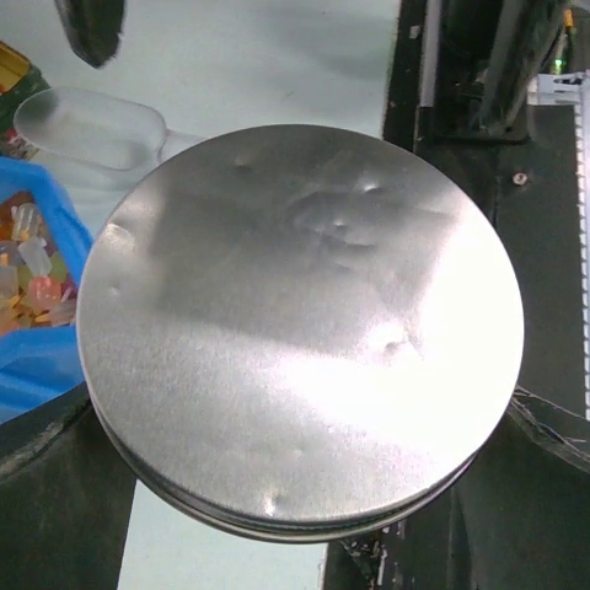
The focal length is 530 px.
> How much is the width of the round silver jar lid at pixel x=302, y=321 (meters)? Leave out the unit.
0.078
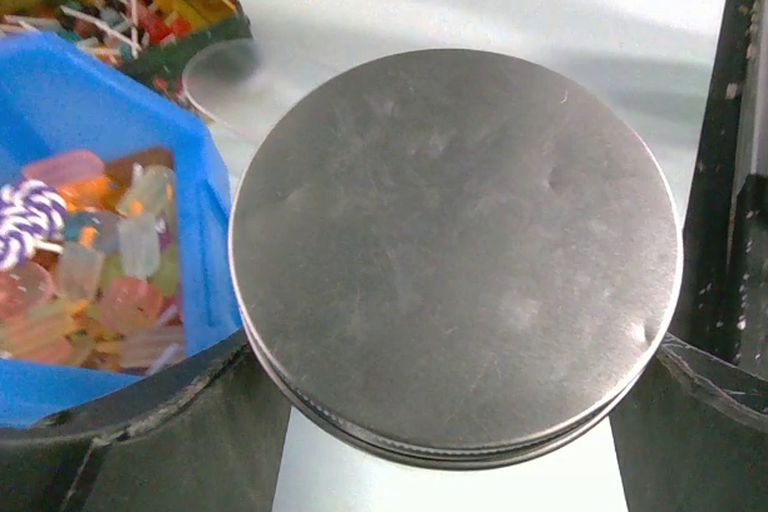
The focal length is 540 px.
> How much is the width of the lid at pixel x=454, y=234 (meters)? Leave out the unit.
0.078
